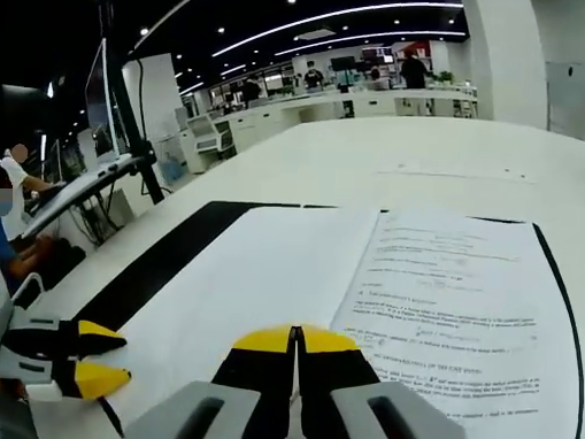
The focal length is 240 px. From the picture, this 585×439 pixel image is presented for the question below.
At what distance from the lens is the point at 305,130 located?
838mm

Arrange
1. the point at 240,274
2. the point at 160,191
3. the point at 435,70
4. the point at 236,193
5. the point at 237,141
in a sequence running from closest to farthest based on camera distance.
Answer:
the point at 240,274, the point at 236,193, the point at 160,191, the point at 237,141, the point at 435,70

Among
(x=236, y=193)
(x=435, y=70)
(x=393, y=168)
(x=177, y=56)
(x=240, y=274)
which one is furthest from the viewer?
(x=435, y=70)

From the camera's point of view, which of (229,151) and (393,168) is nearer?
(393,168)

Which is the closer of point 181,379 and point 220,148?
point 181,379

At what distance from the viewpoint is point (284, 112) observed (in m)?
2.407

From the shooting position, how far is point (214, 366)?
13.3 cm

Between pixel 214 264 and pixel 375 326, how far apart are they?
0.172 metres

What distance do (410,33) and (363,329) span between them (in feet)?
23.268

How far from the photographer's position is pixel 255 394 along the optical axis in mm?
55

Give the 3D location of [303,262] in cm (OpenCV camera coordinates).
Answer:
(1.0, 3.8, 21.0)

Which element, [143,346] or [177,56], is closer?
[143,346]

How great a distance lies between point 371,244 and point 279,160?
38.9 cm

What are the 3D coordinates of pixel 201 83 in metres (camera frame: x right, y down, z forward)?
(-2.213, -3.344, 4.985)

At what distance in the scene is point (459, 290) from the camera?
0.135 m

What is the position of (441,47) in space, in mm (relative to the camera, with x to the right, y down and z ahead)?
(3892, -4486, 4224)

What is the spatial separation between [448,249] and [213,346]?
0.198 metres

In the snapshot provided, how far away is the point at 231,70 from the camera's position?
5.036 metres

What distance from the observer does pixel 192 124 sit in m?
2.996

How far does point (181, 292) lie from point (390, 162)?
378 mm

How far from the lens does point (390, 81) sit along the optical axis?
11.545 ft

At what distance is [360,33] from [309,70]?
179.3 centimetres

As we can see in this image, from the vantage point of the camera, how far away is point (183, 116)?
3378mm
